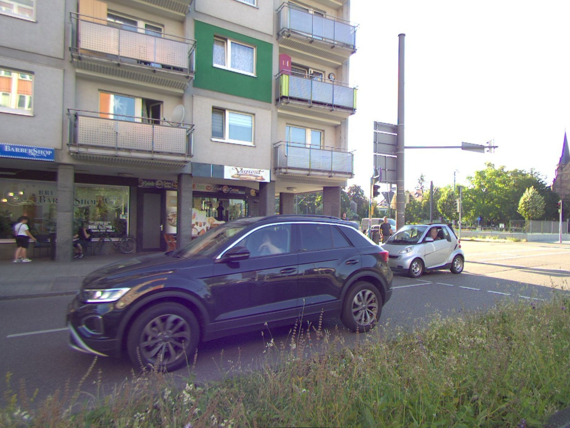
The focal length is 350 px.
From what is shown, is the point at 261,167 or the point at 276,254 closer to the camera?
the point at 276,254

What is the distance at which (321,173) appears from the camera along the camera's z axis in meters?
15.6

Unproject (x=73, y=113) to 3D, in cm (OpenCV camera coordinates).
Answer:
(-655, -299, 1131)

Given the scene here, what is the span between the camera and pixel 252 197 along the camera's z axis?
18975mm

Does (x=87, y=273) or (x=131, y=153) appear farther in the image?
(x=131, y=153)

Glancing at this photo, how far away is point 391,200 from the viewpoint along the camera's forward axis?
1952cm

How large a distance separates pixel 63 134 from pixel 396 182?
15.2 metres

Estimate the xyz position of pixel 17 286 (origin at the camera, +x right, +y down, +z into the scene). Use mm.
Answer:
(-5696, 1494, 7785)

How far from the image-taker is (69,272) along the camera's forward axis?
378 inches

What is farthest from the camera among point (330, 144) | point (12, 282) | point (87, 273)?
point (330, 144)

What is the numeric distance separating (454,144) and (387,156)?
4829 mm

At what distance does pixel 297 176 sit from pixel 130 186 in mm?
7138

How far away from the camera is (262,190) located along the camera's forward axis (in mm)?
15317

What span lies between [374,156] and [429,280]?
11090mm

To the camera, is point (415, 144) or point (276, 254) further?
point (415, 144)

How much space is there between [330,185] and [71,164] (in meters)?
10.7

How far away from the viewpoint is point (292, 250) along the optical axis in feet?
15.8

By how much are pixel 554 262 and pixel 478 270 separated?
462 centimetres

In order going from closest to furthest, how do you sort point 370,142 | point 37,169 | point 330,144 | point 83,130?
point 83,130 < point 37,169 < point 330,144 < point 370,142

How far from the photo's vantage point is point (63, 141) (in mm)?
11183

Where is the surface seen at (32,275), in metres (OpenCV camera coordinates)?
(-6.24, 1.47, 9.05)

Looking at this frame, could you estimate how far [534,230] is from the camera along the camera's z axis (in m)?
35.9

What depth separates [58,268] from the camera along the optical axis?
10105mm
